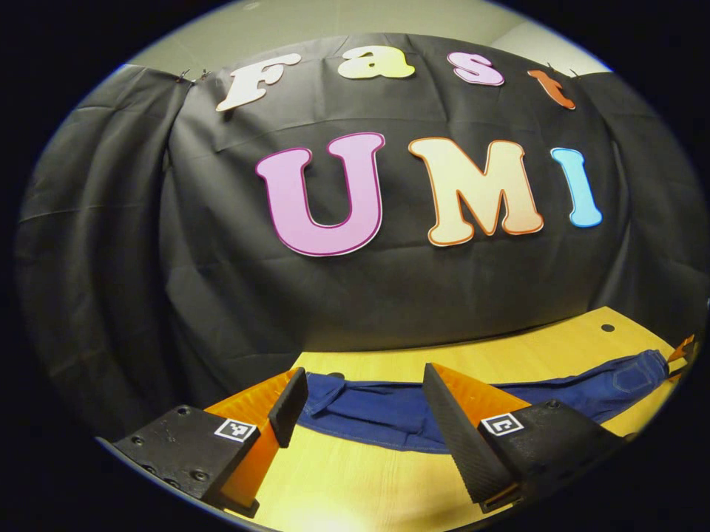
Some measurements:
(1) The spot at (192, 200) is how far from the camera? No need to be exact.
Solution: around 57 cm
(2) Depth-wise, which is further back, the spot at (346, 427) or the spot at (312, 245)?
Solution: the spot at (312, 245)
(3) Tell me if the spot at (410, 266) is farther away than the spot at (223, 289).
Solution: no
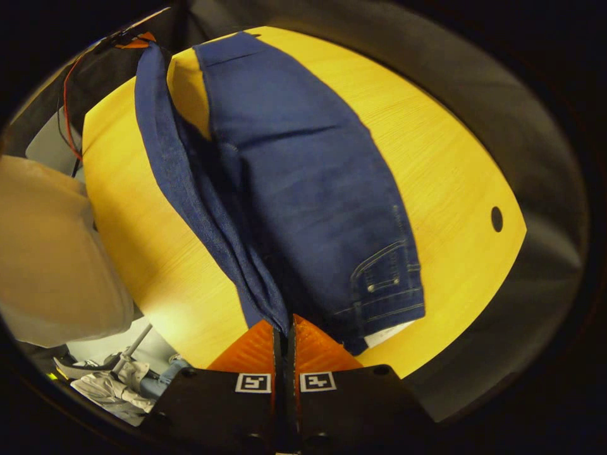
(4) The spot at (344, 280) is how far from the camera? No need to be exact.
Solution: around 25 cm
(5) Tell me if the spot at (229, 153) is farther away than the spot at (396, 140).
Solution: no
